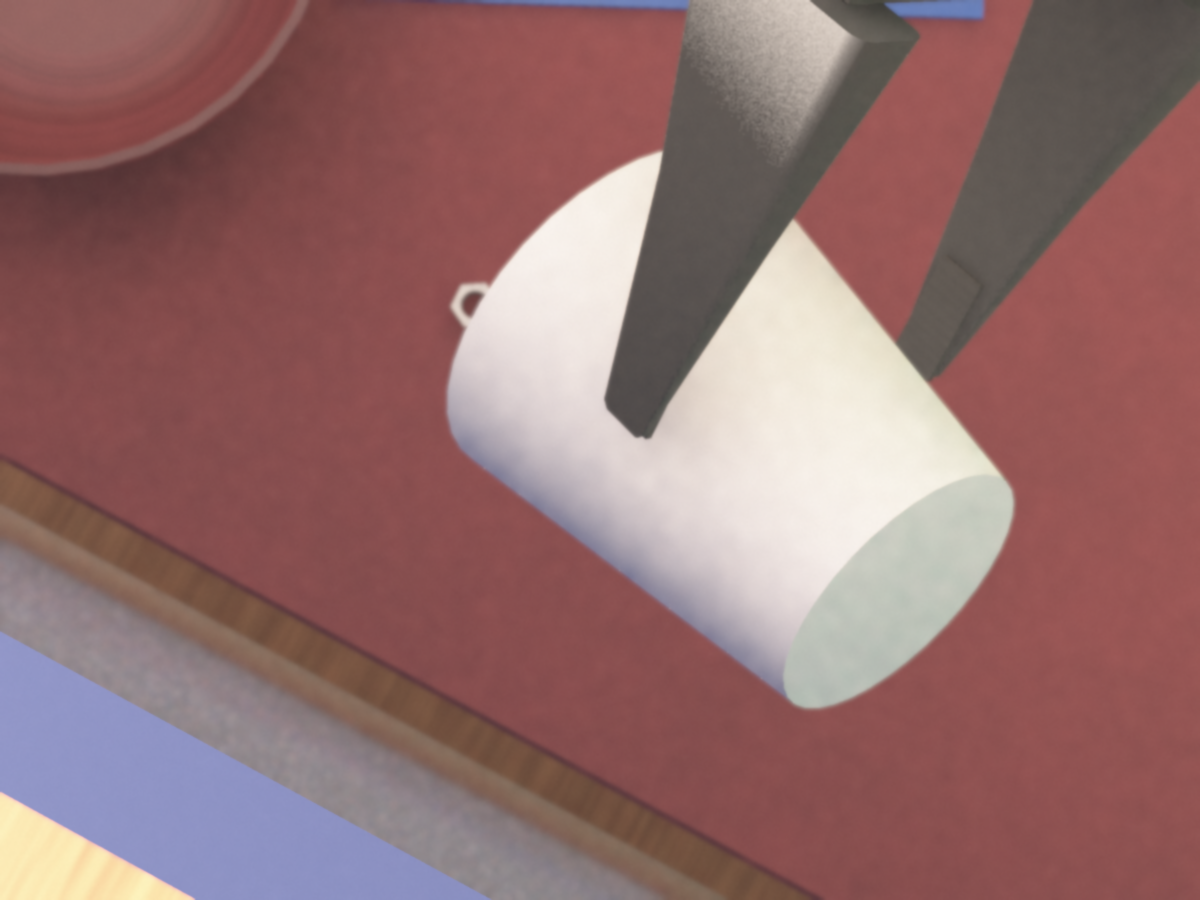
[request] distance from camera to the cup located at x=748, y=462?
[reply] 528 mm
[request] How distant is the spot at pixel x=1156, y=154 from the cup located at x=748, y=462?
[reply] 345 mm
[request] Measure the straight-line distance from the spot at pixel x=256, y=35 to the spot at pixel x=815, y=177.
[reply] 364 mm
